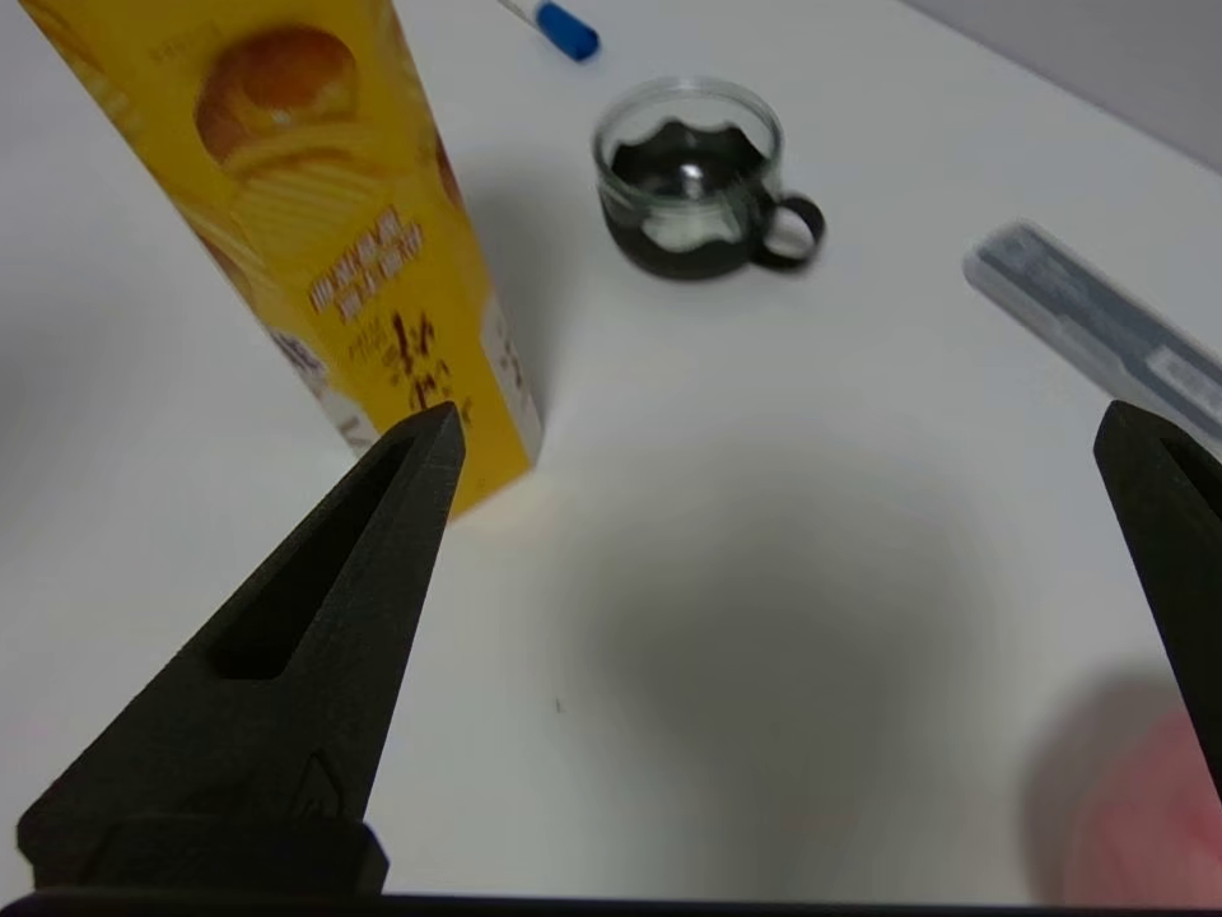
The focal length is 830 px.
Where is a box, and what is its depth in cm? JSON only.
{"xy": [260, 97], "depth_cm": 15.8}
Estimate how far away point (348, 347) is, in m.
0.211
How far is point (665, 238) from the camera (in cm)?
33.3
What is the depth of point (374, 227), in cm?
19.5
